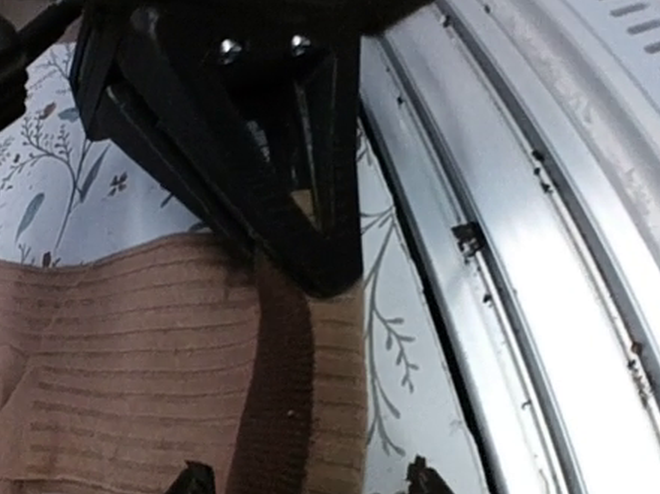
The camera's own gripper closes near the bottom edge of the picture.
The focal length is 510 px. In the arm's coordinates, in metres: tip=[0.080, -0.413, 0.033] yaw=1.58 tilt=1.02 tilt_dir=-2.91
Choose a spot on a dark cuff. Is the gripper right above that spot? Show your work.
Dark cuff: pixel (274, 404)
Going straight down, the gripper lands at: (332, 492)
Gap right in the picture ≈ -0.013 m
Gap up in the picture ≈ 0.021 m
Picture right, in the arm's axes = (cos(yaw), sin(yaw)) = (cos(1.58), sin(1.58)) = (-0.009, 1.000)
Picture up, in the arm's axes = (-sin(yaw), cos(yaw)) = (-1.000, -0.009)
Move = gap right × picture right + gap up × picture up = -0.013 × (-0.009, 1.000) + 0.021 × (-1.000, -0.009) = (-0.021, -0.013) m
Target = tip + move = (0.080, -0.413) + (-0.021, -0.013) = (0.059, -0.426) m
Length of the move = √((-0.021)² + (-0.013)²) = 0.025 m
Lined up (within 0.02 m)? 0.025 ≥ 0.02, so no
